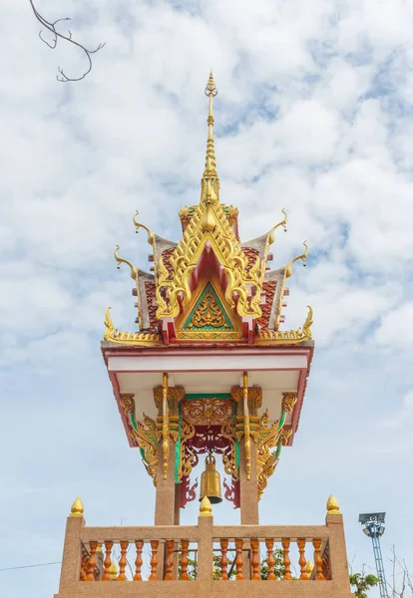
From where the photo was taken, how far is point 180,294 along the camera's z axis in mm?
10992

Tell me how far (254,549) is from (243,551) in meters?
0.71

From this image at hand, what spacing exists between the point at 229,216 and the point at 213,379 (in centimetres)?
343

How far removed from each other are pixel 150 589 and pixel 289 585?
1.63 metres

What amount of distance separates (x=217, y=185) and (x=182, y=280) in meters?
2.72

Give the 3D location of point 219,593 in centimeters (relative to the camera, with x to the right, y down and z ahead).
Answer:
(16, 342, 808)

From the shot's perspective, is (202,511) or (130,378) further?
(130,378)

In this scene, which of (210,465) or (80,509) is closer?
(80,509)

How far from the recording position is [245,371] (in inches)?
413

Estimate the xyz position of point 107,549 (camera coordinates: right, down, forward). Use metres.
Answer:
(-1.22, 3.08, 8.56)

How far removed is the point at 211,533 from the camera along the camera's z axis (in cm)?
849

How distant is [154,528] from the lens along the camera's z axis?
858cm

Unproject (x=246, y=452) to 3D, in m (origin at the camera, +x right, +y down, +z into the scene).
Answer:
(0.61, 2.31, 10.46)

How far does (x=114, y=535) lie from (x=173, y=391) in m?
2.81

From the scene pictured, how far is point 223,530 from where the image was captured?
8.53 meters

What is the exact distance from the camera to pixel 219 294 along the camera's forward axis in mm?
11430

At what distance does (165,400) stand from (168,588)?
9.95 ft

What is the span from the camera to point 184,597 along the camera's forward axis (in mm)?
8070

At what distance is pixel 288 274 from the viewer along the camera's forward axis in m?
12.4

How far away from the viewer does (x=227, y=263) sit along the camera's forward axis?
11.3 meters

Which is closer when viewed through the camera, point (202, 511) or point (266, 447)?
point (202, 511)
